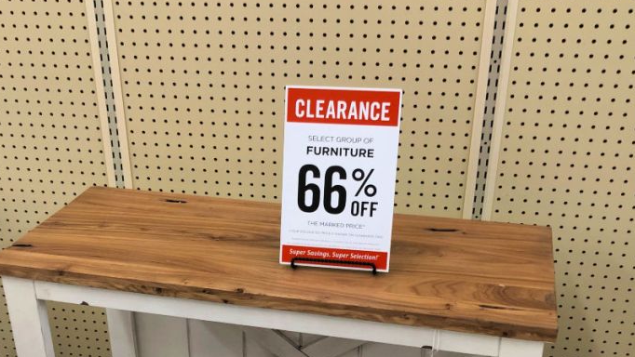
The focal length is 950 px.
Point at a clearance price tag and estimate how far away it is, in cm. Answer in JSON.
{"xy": [338, 177], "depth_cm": 146.6}
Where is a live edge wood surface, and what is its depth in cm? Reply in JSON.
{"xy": [254, 274], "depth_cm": 150.7}
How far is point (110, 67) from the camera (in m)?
1.851
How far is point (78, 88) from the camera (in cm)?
188.6
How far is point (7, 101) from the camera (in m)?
1.935
